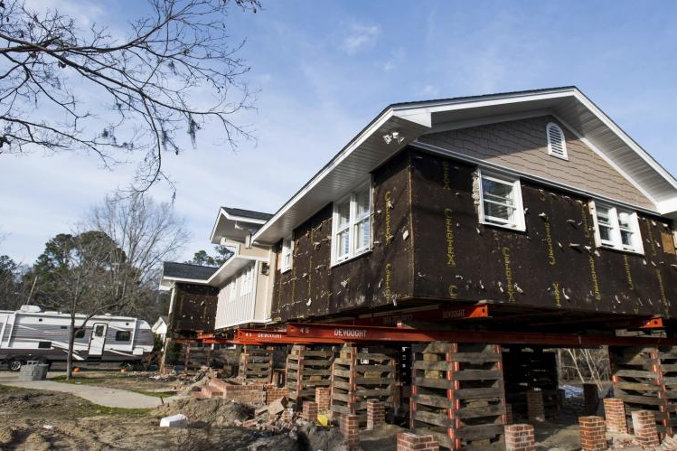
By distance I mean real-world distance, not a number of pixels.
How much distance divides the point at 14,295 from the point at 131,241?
1763 cm

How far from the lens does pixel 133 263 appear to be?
4035 cm

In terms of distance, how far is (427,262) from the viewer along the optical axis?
7.77 meters

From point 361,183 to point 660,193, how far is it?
341 inches

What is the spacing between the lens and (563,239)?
974cm

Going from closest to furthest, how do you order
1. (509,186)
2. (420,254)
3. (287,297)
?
(420,254) < (509,186) < (287,297)

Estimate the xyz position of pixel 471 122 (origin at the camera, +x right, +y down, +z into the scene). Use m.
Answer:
(2.79, -2.17, 9.23)

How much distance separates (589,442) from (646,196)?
6.99 metres

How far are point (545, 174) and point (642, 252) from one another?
3617 millimetres

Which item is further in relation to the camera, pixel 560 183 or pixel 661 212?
pixel 661 212

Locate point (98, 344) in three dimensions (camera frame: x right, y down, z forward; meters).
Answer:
(-16.79, 8.34, 32.66)

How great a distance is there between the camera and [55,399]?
16.3 meters

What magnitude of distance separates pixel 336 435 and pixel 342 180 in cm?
556

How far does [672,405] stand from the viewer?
36.4ft

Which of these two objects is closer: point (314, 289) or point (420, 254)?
point (420, 254)

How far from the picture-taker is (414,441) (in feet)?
24.1

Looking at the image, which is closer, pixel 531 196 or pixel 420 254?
pixel 420 254

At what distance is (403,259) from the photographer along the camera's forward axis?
7.89 metres

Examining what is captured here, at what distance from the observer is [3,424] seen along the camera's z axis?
11296 millimetres

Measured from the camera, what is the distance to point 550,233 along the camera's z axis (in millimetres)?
9598

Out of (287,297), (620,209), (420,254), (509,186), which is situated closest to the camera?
(420,254)

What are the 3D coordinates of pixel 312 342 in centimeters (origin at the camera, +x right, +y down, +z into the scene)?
(-69, 312, 1226)

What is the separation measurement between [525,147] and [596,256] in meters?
3.01
